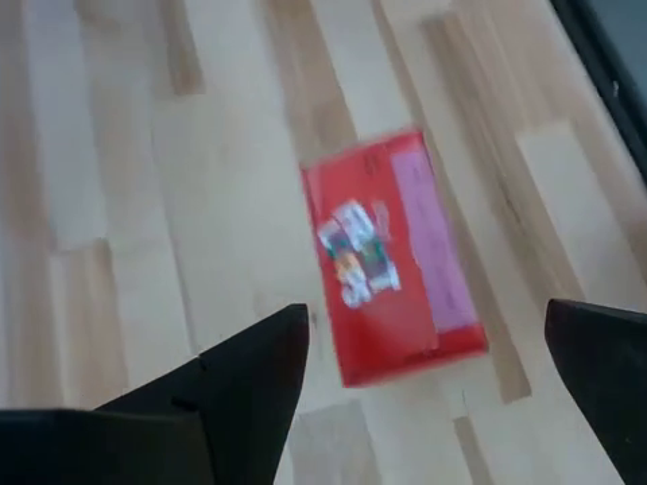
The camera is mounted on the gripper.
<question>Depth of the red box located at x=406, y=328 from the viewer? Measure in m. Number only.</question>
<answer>0.129</answer>
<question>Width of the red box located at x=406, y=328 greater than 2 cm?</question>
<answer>Yes</answer>
